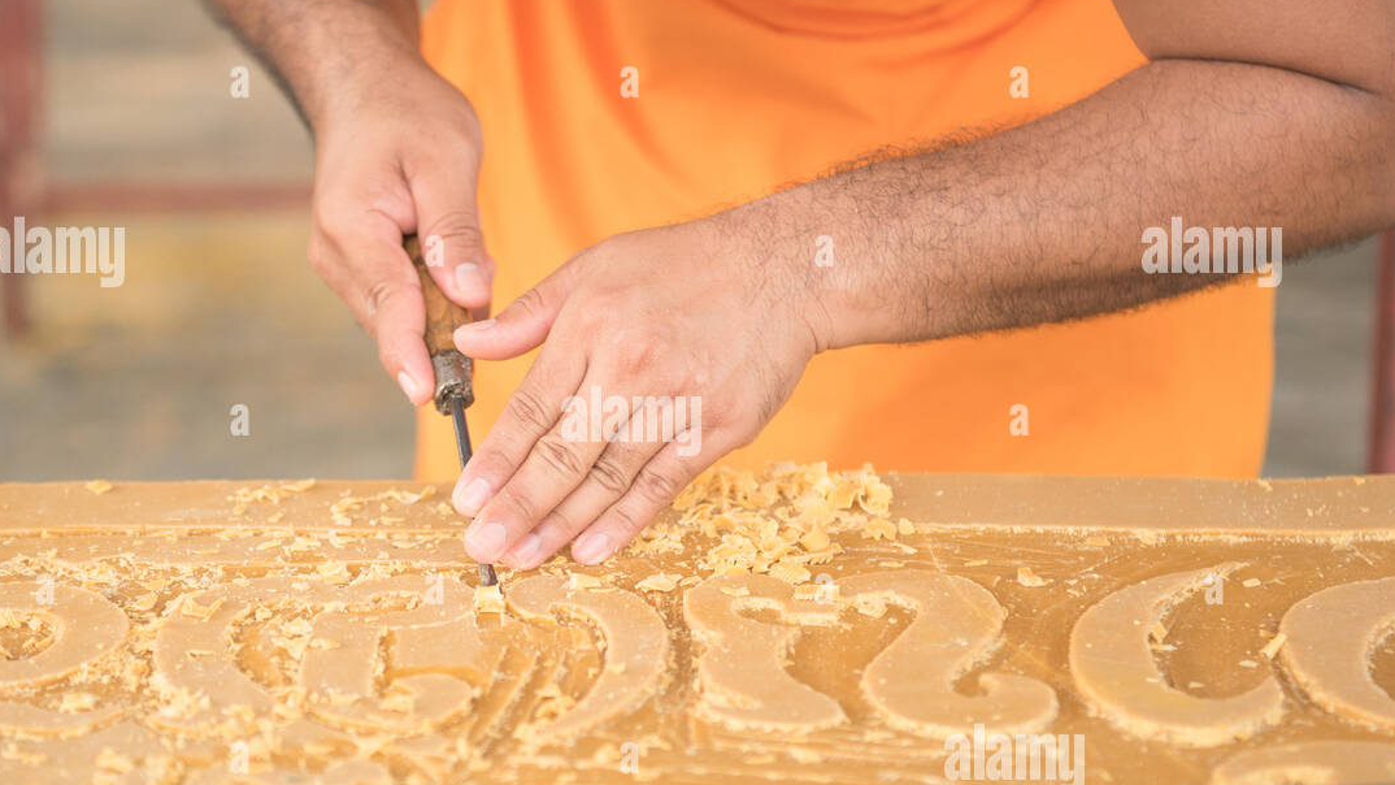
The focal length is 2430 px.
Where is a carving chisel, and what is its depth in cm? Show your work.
Pixel: (447, 365)
Endpoints: (417, 237), (491, 585)
Apparent size = √((491 - 417)² + (585 - 237)²) = 356 px
Actual size ≈ 17.0 cm
Depth = focal length · actual size / apparent size = 2430 · 17.0 / 356 = 116.0 cm
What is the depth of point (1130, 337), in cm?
133.4
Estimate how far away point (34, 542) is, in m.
1.160
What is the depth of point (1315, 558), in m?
1.128
